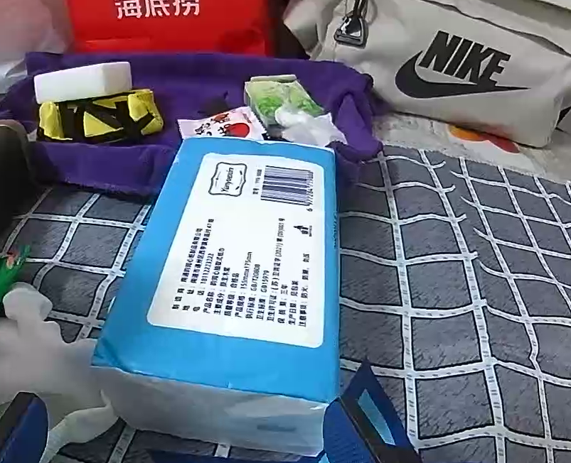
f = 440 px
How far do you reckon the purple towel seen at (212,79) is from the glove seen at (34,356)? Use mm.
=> 349 mm
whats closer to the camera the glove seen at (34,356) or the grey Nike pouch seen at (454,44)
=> The glove
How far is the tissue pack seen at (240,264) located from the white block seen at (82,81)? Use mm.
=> 269 mm
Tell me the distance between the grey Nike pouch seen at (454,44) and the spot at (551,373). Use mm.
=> 308 mm
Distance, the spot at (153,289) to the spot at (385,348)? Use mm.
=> 123 mm
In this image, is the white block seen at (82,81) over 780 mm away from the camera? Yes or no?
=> No
